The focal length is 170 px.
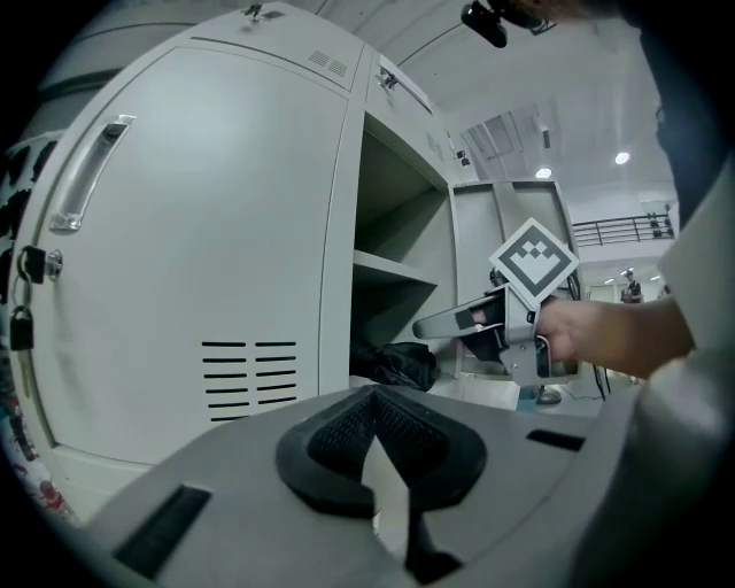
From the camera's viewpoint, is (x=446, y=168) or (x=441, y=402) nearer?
(x=441, y=402)

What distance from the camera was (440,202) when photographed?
365mm

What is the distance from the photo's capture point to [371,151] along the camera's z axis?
0.26m

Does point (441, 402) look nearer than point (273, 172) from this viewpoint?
Yes

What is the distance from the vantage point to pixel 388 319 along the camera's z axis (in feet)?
1.56

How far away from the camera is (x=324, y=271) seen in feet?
0.46

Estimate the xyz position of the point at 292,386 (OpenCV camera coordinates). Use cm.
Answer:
(-5.9, 7.0, 11.8)

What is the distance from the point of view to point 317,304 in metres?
0.14

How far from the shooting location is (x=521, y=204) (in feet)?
0.87

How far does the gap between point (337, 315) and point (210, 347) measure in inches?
3.81

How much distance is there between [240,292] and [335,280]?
75 millimetres

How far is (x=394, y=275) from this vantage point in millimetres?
299

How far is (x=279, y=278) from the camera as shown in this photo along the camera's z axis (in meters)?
0.12

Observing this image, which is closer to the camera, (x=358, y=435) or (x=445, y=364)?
(x=358, y=435)

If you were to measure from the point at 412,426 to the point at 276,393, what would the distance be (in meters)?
0.10

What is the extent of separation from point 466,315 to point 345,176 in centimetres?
19.2

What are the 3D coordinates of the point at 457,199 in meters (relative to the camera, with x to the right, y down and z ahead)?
(0.198, -0.217, 0.338)

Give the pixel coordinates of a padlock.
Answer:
[20, 330]
